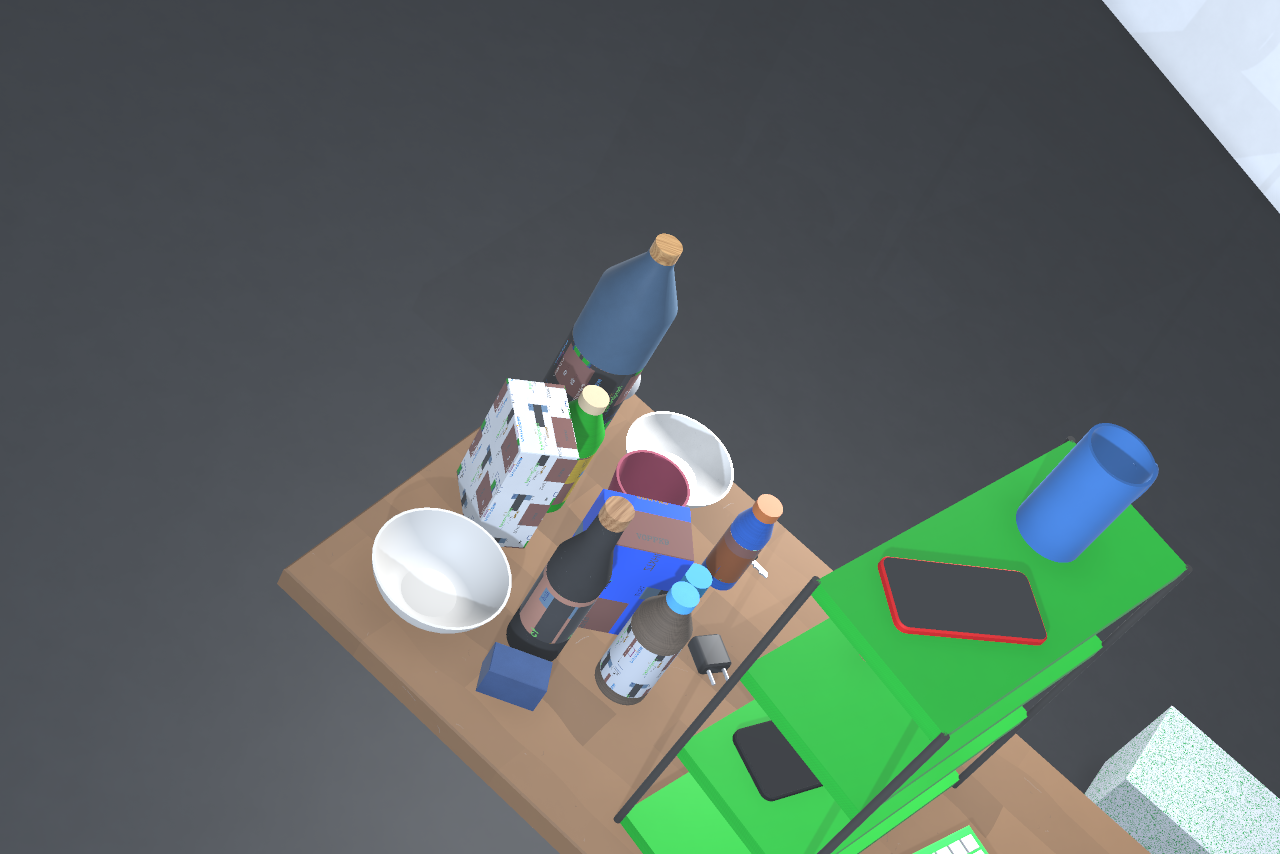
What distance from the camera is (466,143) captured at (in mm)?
3522

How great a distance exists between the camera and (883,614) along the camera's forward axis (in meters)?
1.481

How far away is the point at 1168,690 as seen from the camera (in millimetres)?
3352

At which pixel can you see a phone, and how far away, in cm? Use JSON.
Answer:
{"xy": [961, 601], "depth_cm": 151.4}

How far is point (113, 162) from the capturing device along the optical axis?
10.242ft

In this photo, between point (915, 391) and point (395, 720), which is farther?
point (915, 391)

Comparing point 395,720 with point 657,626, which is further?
point 395,720

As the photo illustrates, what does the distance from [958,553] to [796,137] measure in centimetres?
252.3

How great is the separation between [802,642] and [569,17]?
2.555m

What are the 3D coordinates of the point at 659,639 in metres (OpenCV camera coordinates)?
(0.019, 0.207, 1.774)

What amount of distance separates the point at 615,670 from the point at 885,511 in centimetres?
159.5

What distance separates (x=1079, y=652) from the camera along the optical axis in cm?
174.6

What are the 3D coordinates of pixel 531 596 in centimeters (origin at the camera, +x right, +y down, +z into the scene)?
(-10.7, 16.7, 180.1)

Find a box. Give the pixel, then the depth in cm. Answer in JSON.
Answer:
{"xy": [518, 461], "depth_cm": 180.4}

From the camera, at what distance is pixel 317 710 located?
103.02 inches

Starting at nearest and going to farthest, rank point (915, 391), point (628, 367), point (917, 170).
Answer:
point (628, 367) < point (915, 391) < point (917, 170)

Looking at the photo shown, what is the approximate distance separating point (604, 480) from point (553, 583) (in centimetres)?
29.6

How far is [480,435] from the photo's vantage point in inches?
74.91

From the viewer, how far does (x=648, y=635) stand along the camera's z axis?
1.776 m
